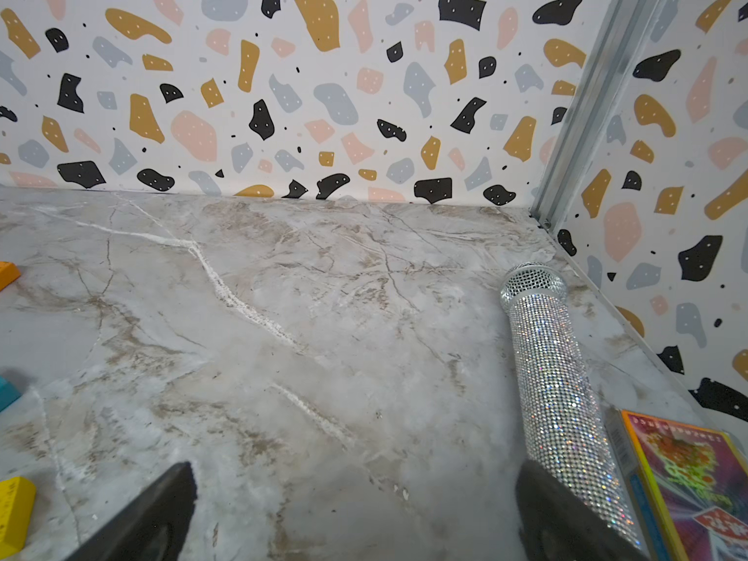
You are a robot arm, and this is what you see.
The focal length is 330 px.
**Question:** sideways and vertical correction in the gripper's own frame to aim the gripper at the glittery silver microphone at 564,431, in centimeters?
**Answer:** Right: 11.0 cm, down: 5.4 cm.

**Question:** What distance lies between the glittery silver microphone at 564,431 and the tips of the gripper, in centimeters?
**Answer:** Around 13.9 cm.

